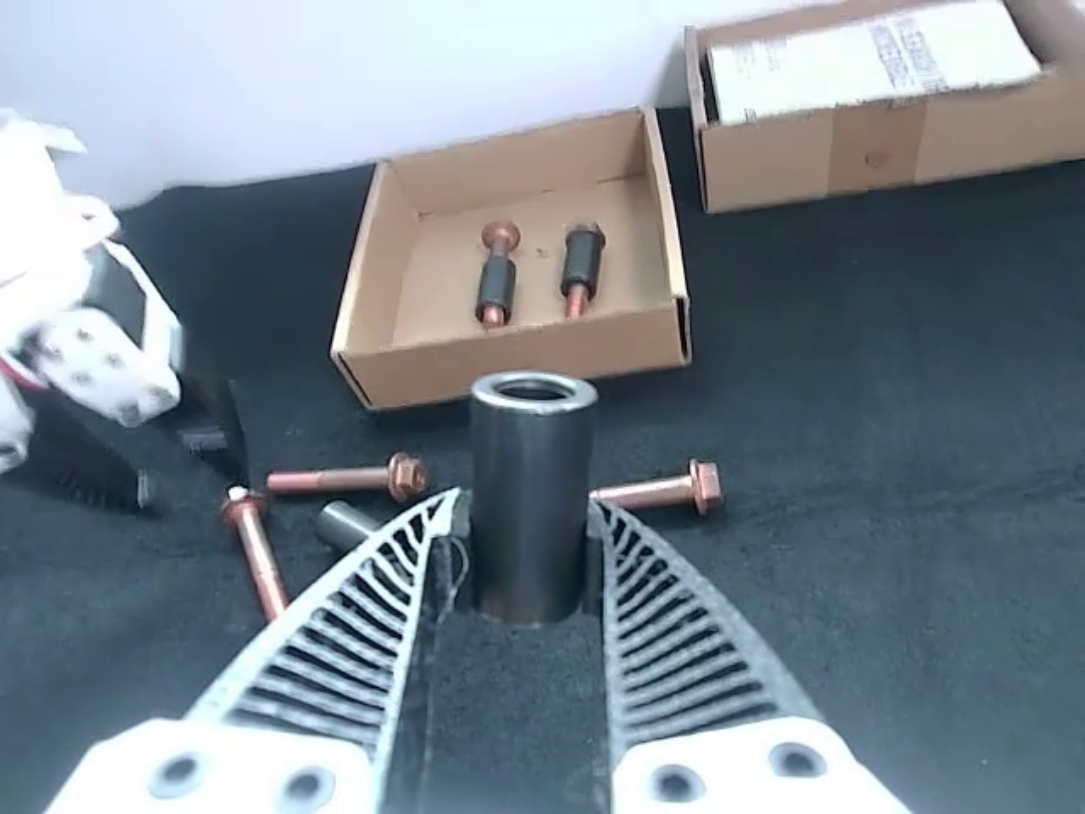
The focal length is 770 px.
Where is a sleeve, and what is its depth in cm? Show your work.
Location: (531, 448)
Edge pixels: (534, 372), (534, 624)
Size in the image = 624 - 372 = 252 px
Actual size ≈ 4.2 cm
Depth = focal length · actual size / size in the image = 770 · 4.2 / 252 = 12.8 cm
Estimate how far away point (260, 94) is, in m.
0.485
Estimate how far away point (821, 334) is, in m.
0.338
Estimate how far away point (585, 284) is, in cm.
36.7
